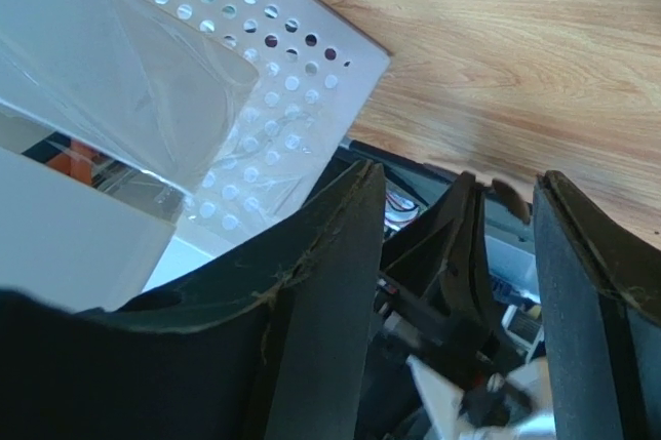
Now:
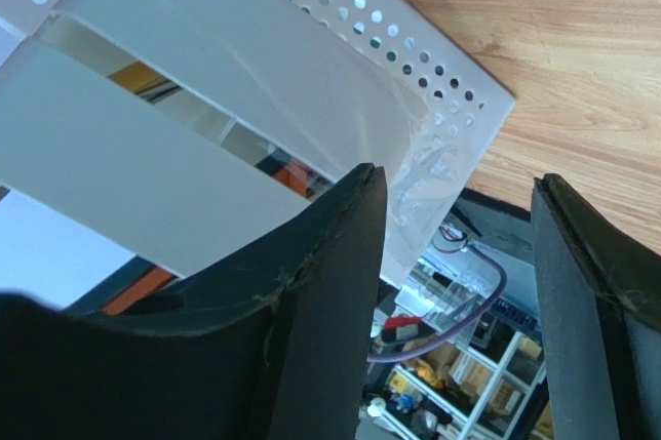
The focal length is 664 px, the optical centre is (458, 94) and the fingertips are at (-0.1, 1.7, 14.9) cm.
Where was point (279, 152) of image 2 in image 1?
[56, 136]
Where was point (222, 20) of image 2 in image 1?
out of view
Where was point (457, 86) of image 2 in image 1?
[314, 44]
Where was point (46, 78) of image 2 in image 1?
out of view
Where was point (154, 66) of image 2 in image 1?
out of view
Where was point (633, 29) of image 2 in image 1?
out of view
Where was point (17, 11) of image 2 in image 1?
out of view
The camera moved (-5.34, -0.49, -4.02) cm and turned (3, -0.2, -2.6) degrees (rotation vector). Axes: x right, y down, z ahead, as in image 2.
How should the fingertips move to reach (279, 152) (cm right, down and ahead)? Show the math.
Same point in image 1: (56, 136)
Lens distortion: small
Without the rotation = (56, 136) rotated by (-3, 0.2, 2.6) degrees = (55, 153)
Shift in x = 55 − 279 = -224 px
Pixels from centre = 55 − 458 = -403 px
Depth = (focal length × move right − pixels from centre × move ahead) ÷ shift = (664 × (-5.34) − (-403) × (-4.02)) ÷ (-224) = (-3545.76 − 1620.06) ÷ (-224) = -5165.82 ÷ (-224) = 23.1 cm
Right of the camera = (x − centre x) × depth ÷ focal length = (279 − 458) × 23.1 ÷ 664 = -6.2 cm
Down from the camera = (y − centre y) × depth ÷ focal length = (152 − 94) × 23.1 ÷ 664 = 2.0 cm
Offset = (right, down, depth) − fingertips = (-6.2, 2.0, 23.1) − (-0.1, 1.7, 14.9) = (-6.1, 0.3, 8.2) cm
Between the fingers? no
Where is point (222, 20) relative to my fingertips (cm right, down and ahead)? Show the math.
Same point in image 1: out of view, so can't triangulate
Depth ≈ 21.7 cm
Right of the camera = (x − centre x) × depth ÷ focal length = (222 − 458) × 21.7 ÷ 664 = -7.7 cm
Down from the camera = (y − centre y) × depth ÷ focal length = (20 − 94) × 21.7 ÷ 664 = -2.4 cm
Offset = (right, down, depth) − fingertips = (-7.7, -2.4, 21.7) − (-0.1, 1.7, 14.9) = (-7.6, -4.1, 6.8) cm
Between the fingers? no
